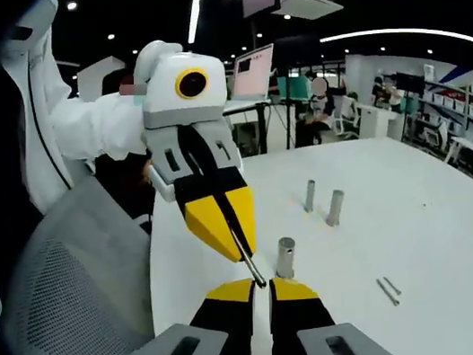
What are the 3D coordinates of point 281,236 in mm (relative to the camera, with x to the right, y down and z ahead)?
(74, 96, 298)

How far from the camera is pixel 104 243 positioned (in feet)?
0.732

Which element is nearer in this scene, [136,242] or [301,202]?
[136,242]

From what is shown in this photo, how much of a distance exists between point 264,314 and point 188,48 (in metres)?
5.449

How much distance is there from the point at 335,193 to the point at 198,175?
0.237 m

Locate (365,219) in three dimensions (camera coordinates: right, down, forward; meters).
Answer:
(0.244, 0.076, 0.297)

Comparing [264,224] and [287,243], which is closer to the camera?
[287,243]

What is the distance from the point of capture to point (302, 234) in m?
0.294

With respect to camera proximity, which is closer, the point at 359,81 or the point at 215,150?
the point at 215,150

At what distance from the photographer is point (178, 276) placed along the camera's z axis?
244 millimetres

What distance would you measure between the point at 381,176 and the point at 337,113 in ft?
8.426

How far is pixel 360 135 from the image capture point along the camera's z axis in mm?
2835

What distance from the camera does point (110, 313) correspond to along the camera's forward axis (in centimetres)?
14.8

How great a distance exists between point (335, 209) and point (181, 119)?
27.0cm

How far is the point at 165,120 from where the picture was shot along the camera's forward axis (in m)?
0.152

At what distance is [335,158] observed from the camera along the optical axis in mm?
575

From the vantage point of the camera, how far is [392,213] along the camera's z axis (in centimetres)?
29.3
